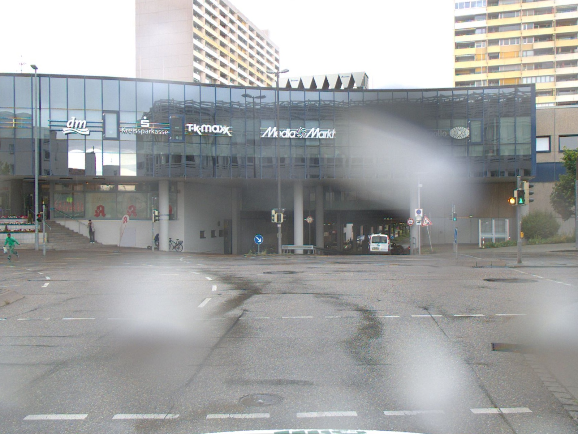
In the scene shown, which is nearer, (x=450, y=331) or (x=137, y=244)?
(x=450, y=331)

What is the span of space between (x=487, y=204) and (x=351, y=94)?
16937mm

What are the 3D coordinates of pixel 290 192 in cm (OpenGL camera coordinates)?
(20, 233, -5942)

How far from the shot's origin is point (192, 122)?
46.9m

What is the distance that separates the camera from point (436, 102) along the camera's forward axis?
47.3m

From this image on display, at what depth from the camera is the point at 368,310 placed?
10.0 m

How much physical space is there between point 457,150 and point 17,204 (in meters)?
34.8

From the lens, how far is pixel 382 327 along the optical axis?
8.55 meters

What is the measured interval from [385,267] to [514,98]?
101 ft

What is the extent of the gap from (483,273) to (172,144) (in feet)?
102

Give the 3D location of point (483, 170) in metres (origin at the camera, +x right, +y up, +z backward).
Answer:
(15.59, 3.56, -46.74)

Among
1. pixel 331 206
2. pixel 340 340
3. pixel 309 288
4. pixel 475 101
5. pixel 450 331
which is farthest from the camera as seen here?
pixel 331 206

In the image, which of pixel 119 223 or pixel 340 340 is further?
pixel 119 223

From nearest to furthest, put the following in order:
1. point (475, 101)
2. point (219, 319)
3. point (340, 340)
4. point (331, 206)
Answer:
point (340, 340) < point (219, 319) < point (475, 101) < point (331, 206)

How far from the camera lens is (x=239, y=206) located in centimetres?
6040

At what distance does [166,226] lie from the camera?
4700 cm

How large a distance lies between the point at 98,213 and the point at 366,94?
77.7 ft

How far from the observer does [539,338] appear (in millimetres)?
7463

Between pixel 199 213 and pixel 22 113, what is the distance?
16.7 m

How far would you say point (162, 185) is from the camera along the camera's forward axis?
4698cm

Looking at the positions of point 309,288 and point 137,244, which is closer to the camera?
point 309,288

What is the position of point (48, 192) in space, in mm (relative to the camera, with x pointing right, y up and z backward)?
(-20314, 1969, -49370)

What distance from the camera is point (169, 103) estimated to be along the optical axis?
145 ft
